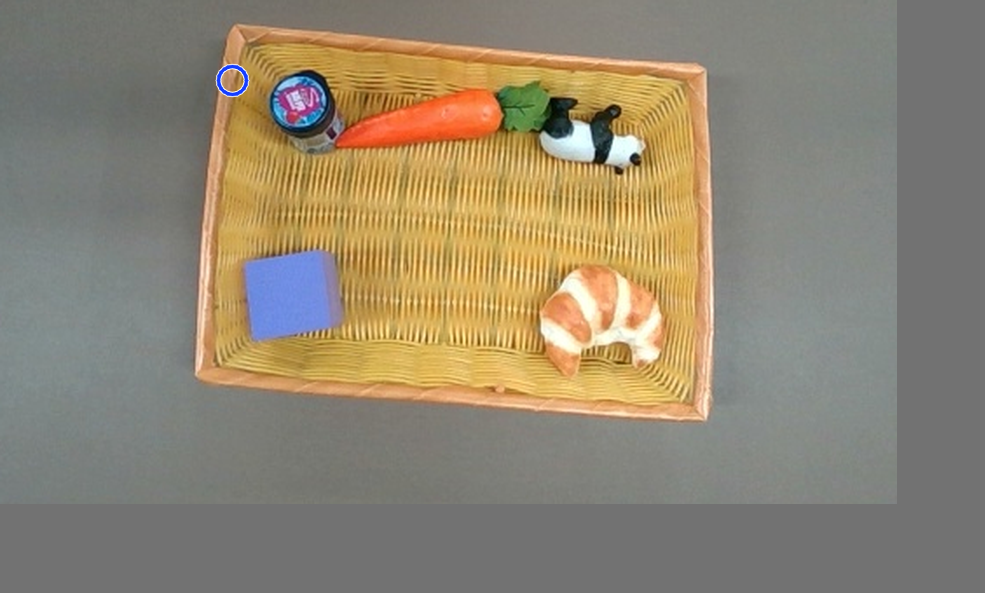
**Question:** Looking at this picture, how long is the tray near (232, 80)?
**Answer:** I'd say 40 centimetres.

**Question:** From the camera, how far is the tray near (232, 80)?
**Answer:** Close to 54 centimetres.

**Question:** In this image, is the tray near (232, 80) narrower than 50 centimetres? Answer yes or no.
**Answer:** yes

